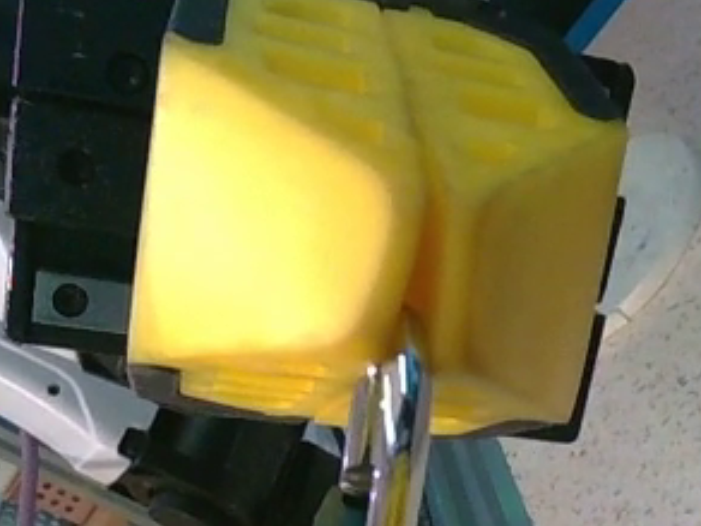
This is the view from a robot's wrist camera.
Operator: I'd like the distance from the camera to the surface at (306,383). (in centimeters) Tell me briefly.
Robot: About 9.1 cm.
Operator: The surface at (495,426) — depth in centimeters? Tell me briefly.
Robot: Roughly 10.1 cm.
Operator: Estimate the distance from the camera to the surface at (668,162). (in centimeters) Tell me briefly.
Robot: 44.6 cm.
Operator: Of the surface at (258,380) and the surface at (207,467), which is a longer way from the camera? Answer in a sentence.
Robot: The surface at (207,467) is deeper.
